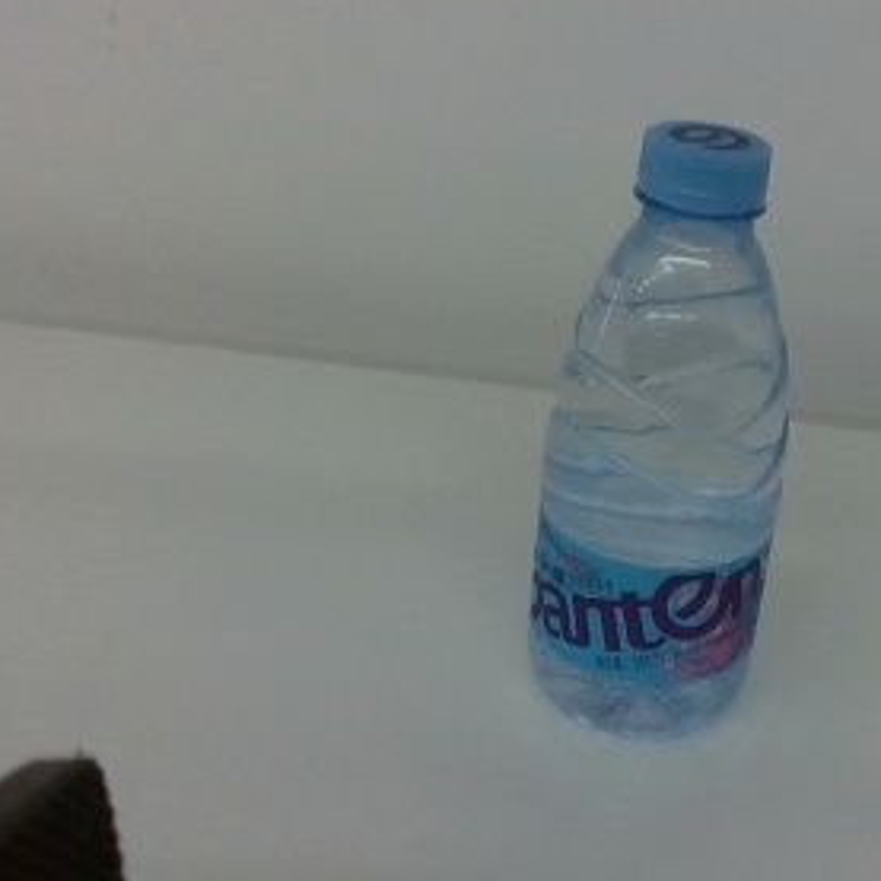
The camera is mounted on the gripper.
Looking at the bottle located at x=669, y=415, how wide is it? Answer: 2.3 in
